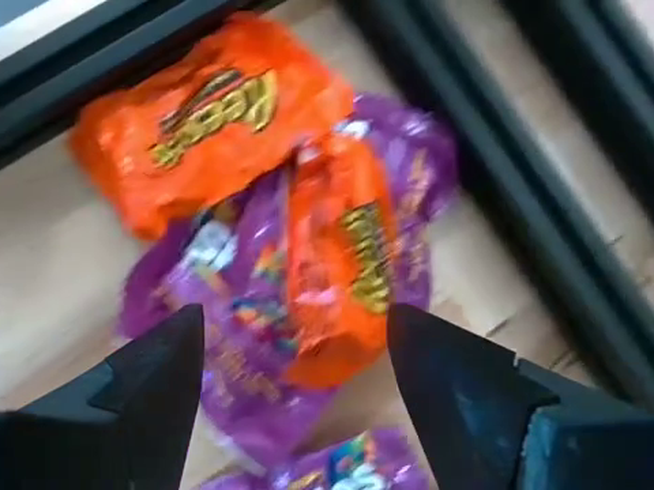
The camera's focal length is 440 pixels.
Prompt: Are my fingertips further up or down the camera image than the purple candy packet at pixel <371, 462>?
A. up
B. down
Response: A

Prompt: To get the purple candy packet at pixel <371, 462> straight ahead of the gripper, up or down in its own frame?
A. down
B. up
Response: A

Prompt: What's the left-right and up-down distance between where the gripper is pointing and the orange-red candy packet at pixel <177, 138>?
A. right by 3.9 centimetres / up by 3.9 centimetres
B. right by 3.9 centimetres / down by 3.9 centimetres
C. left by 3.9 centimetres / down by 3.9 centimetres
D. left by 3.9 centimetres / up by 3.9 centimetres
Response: D

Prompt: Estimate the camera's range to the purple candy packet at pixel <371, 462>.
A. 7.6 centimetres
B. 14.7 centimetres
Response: B

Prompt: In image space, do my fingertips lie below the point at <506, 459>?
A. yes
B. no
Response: B

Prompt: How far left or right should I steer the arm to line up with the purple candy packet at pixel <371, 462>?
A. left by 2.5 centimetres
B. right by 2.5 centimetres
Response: B

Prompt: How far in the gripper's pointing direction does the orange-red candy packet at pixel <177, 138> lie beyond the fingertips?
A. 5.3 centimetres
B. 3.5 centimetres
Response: A

